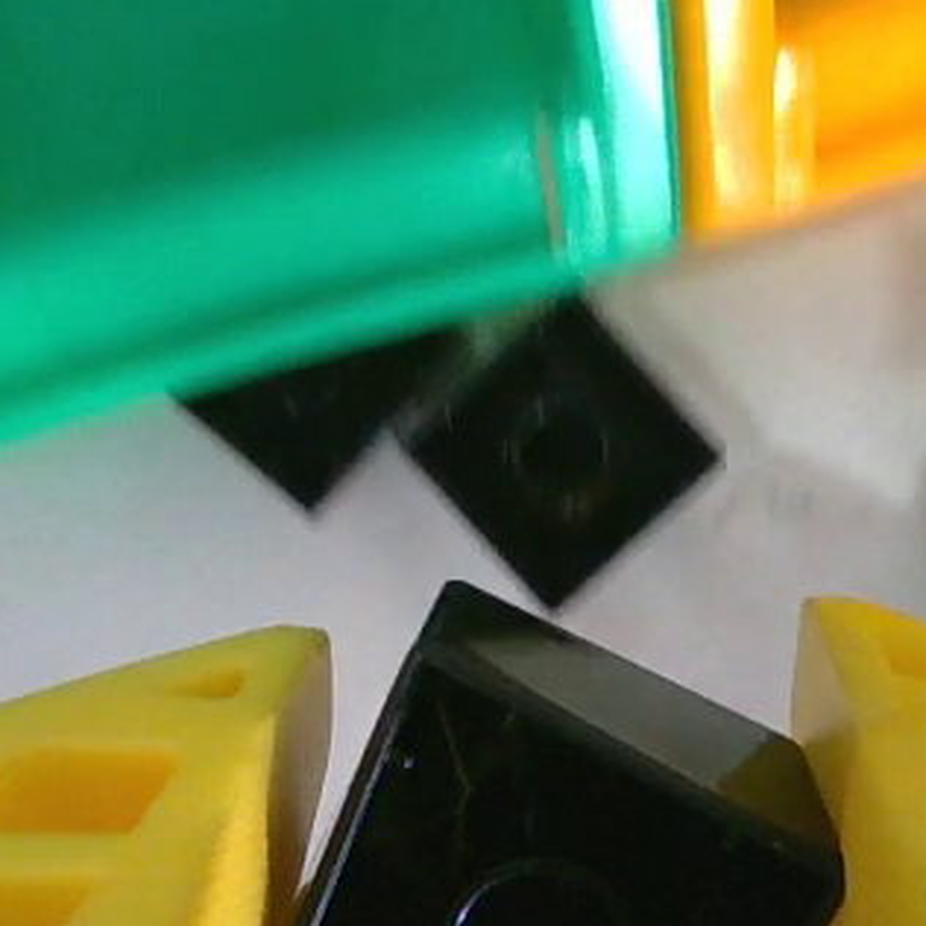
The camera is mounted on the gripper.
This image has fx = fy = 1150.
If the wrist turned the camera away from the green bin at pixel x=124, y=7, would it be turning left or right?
right
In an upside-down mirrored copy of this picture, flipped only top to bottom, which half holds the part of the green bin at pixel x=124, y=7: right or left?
left
